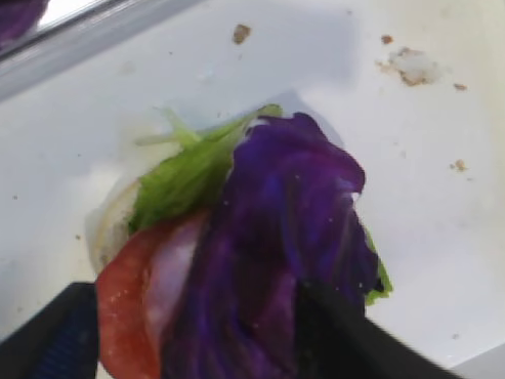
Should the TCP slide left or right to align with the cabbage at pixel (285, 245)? right
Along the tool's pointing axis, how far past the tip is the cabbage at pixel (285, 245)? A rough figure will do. approximately 3 centimetres
